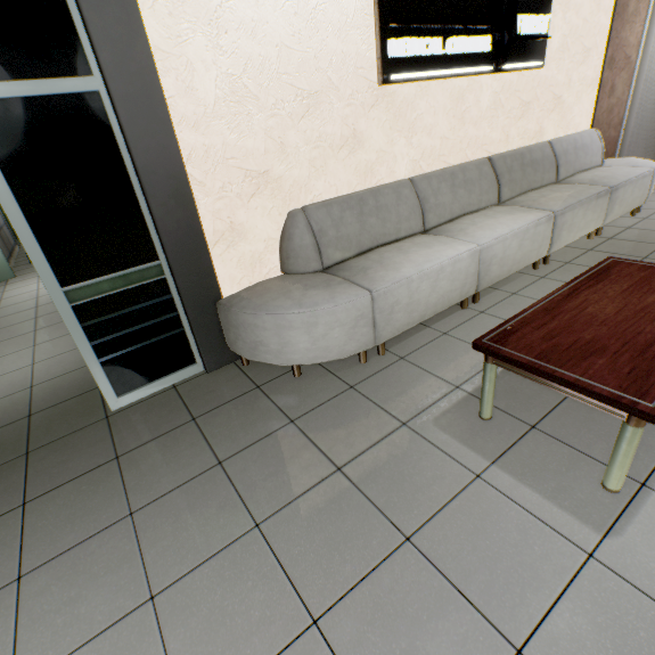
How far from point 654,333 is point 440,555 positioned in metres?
1.49

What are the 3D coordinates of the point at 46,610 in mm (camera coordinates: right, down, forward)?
(-1204, 1209, 1524)

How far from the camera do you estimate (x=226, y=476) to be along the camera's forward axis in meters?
2.03

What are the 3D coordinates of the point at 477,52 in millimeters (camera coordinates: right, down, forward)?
(1434, -2622, 3534)

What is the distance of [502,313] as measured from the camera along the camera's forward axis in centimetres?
322

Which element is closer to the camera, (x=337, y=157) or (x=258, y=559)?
(x=258, y=559)

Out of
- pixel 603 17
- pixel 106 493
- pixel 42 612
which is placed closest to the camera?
pixel 42 612

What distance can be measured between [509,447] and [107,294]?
2659mm

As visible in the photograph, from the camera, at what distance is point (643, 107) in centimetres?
580

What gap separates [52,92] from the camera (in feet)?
6.42

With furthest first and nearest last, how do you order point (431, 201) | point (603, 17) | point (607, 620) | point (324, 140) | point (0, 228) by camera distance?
point (0, 228), point (603, 17), point (431, 201), point (324, 140), point (607, 620)

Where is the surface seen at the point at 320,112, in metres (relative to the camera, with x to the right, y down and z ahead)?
(-0.06, -1.68, 2.85)

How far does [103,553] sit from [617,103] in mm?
7964

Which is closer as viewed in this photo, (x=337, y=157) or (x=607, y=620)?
(x=607, y=620)

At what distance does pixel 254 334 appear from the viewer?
2597mm

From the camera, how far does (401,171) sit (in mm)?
3524

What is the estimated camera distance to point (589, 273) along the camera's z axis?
2489 millimetres

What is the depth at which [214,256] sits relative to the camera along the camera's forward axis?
2725 millimetres

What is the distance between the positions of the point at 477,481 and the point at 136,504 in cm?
179

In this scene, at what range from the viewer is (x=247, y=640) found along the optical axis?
4.43ft

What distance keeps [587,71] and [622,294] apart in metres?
4.37

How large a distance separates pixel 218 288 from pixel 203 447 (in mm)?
1177
